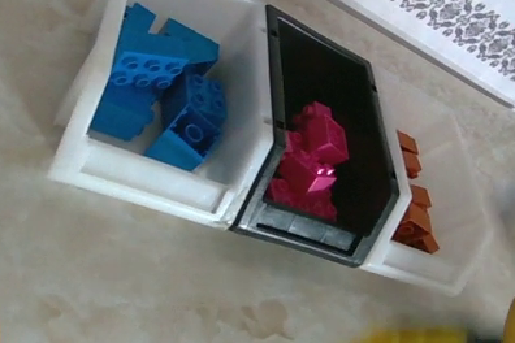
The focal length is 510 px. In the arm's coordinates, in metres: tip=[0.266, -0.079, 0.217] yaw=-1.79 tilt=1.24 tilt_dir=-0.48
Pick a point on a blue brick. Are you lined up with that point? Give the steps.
Blue brick: at (125, 113)
Where the gripper would land if it went straight down: below the image
Offset right in the image ≈ 0.028 m
Offset up in the image ≈ 0.193 m
Image right, in the arm's axes = (cos(yaw), sin(yaw)) = (cos(-1.79), sin(-1.79)) = (-0.217, -0.976)
Image up, in the arm's axes = (-sin(yaw), cos(yaw)) = (0.976, -0.217)
Move = offset right * image right + offset up * image up = 0.028 * (-0.217, -0.976) + 0.193 * (0.976, -0.217) = (0.182, -0.069) m
New position = tip + move = (0.266, -0.079) + (0.182, -0.069) = (0.448, -0.148) m
Distance to move = sqrt(0.182^2 + (-0.069)^2) = 0.195 m
Lined up (within 0.02 m)? 0.195 >= 0.02, so no
